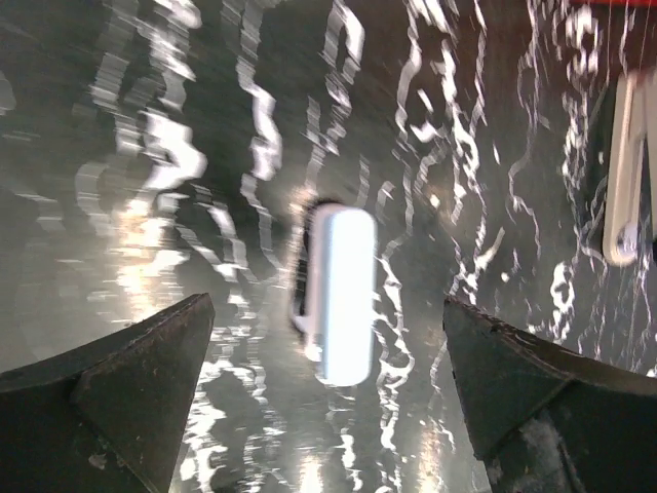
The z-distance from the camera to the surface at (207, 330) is 148 millimetres.
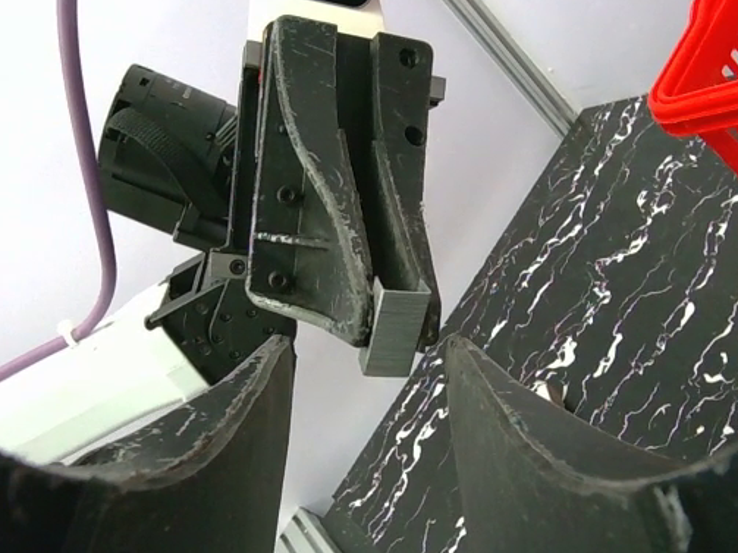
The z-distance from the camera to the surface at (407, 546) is 620 millimetres.
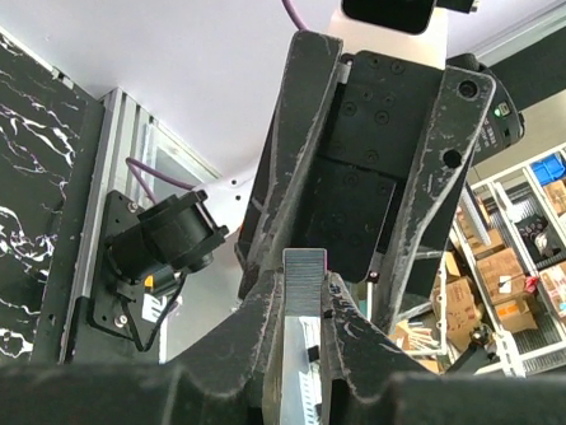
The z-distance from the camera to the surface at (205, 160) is 953 millimetres.
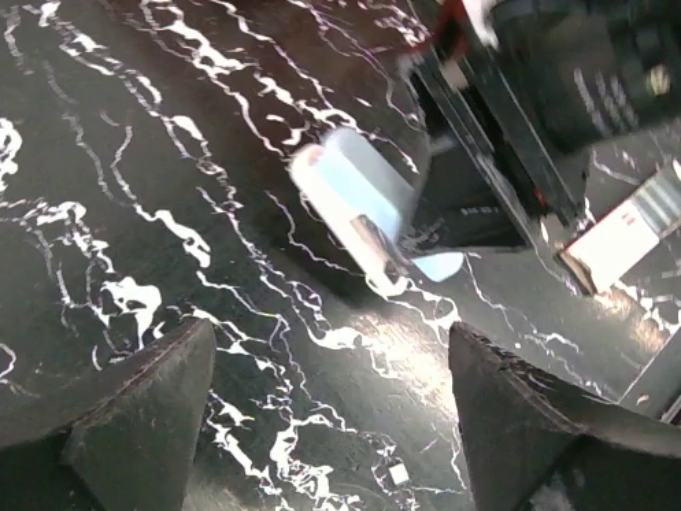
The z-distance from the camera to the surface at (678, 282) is 413 millimetres.
